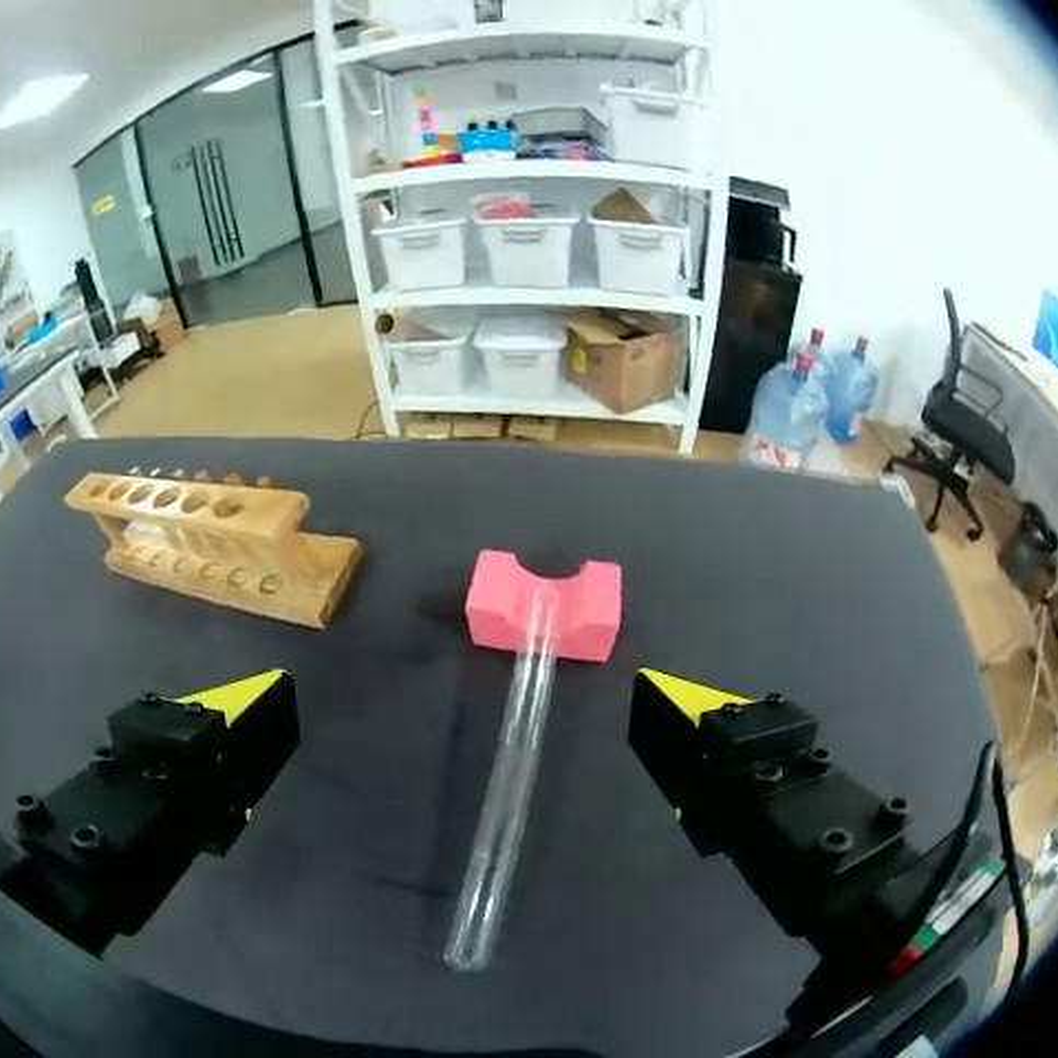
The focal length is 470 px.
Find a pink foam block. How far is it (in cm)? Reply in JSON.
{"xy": [501, 585], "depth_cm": 25.0}
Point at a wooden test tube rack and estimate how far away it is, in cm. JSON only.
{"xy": [184, 541], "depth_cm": 32.4}
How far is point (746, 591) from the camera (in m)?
0.277
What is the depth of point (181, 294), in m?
3.306
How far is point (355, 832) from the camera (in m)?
0.186
